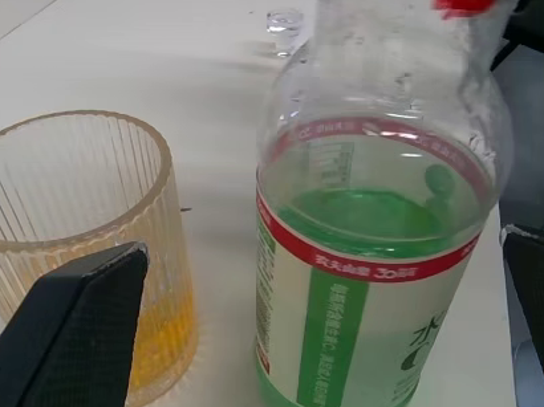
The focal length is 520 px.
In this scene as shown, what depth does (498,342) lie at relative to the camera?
0.22 m

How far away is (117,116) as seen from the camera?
0.612ft

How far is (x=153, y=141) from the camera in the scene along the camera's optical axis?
0.578 ft

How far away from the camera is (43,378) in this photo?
6.0 cm

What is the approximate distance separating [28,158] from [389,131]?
0.13 metres

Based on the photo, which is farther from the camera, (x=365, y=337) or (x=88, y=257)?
(x=365, y=337)

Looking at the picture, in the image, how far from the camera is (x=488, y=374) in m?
0.21

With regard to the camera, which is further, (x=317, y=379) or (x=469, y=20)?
(x=317, y=379)

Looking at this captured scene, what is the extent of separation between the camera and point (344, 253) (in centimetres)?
12.1

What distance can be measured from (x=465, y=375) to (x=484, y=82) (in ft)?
0.46

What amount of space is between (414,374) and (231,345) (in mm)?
87

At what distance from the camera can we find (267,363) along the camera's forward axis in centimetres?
17.2

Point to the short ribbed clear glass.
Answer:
(72, 245)

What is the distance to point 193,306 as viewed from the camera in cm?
21.2

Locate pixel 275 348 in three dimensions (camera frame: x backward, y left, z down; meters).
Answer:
(-0.160, -0.001, 0.044)

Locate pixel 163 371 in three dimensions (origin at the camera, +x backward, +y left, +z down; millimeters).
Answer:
(-200, 42, 64)

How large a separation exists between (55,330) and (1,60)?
41.2 centimetres

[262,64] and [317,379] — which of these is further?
[262,64]
